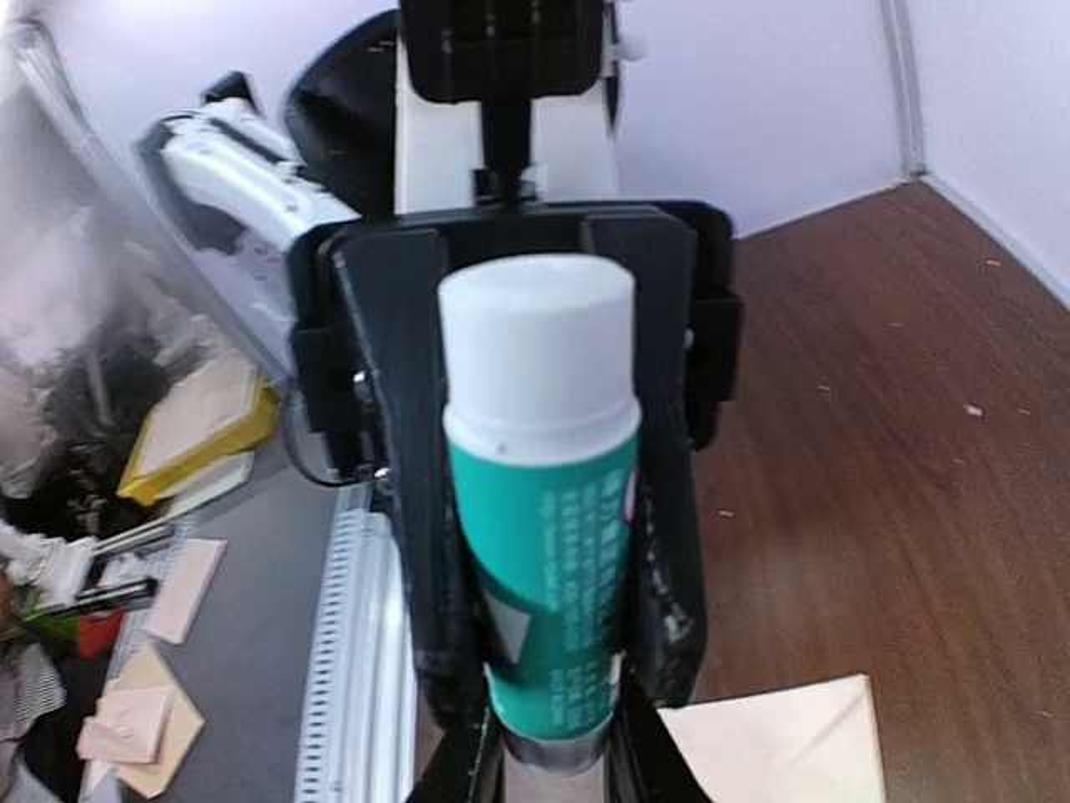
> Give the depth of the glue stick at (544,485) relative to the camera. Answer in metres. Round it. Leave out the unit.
0.05
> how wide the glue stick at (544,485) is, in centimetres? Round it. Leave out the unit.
2
